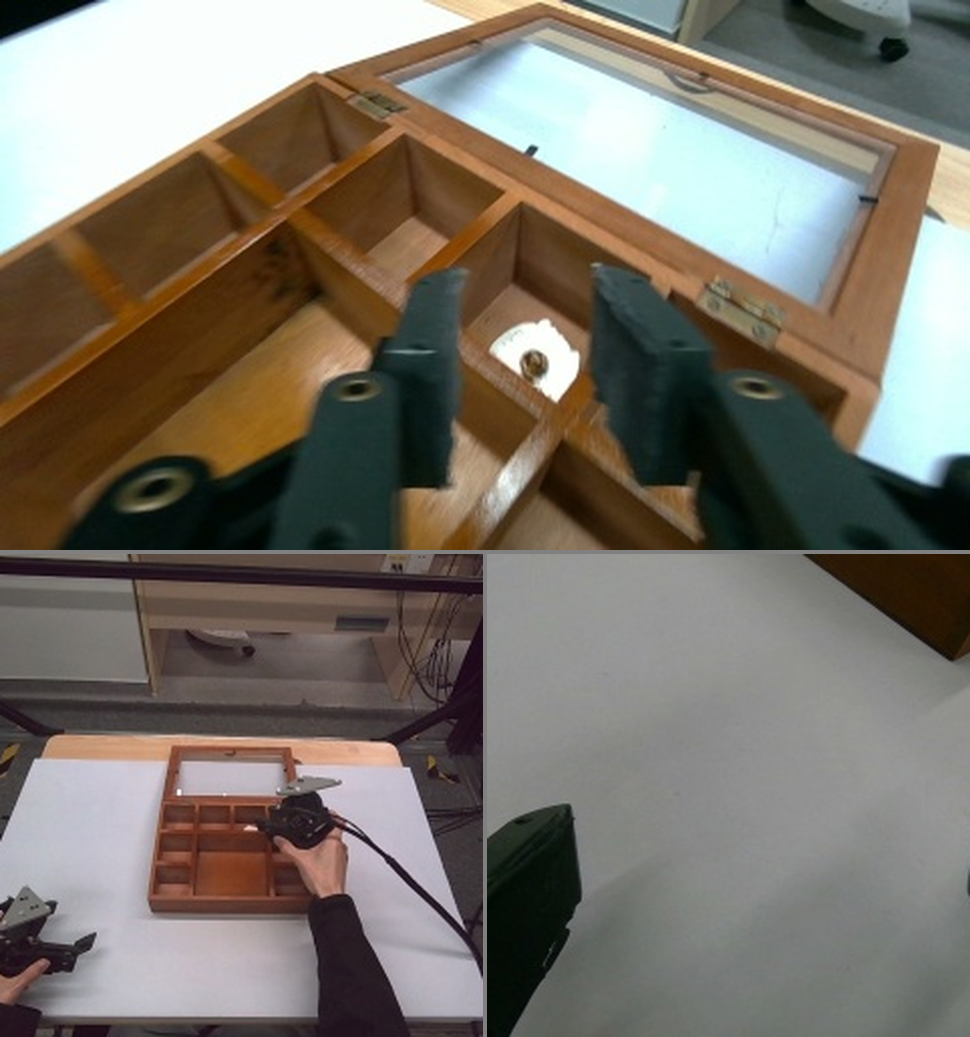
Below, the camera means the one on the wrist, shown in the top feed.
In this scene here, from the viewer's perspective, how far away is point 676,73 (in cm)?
31.0

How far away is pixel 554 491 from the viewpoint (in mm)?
172

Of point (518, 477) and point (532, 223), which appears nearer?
point (518, 477)

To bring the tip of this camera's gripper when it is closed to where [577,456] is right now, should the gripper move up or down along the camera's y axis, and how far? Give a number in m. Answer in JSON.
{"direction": "down", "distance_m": 0.045}

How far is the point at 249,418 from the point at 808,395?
19.7 cm

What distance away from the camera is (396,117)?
0.727 ft

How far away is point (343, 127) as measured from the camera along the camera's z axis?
0.814 ft

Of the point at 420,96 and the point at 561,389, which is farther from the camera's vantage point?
the point at 420,96

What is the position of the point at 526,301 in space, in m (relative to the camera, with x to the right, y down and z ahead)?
(0.019, 0.012, 0.221)

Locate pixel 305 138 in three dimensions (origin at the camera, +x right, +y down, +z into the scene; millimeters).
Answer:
(-91, -69, 253)

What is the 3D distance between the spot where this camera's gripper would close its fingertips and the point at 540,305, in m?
0.109

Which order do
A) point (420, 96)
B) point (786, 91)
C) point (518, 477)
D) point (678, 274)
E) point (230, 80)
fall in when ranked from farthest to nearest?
1. point (230, 80)
2. point (786, 91)
3. point (420, 96)
4. point (678, 274)
5. point (518, 477)

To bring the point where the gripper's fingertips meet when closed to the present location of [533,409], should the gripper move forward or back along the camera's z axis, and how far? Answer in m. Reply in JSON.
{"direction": "forward", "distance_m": 0.029}

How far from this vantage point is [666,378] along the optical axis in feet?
0.235

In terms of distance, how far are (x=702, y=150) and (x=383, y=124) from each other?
0.561 ft

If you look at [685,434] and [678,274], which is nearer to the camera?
[685,434]

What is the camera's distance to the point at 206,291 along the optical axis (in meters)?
0.178

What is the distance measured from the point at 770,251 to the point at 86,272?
10.76 inches

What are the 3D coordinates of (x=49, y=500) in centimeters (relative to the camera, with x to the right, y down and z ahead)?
(-14.8, 7.7, 16.8)

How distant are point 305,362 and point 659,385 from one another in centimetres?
16.9

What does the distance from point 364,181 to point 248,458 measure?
0.386 ft

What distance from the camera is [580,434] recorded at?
0.138 metres

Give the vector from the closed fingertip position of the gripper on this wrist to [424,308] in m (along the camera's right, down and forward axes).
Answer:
(-0.019, -0.001, -0.027)

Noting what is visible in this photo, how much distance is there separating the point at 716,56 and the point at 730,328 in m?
1.557

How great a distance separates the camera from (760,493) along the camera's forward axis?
0.175 feet

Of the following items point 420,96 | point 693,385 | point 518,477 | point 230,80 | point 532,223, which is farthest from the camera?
point 230,80

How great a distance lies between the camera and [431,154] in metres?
0.211
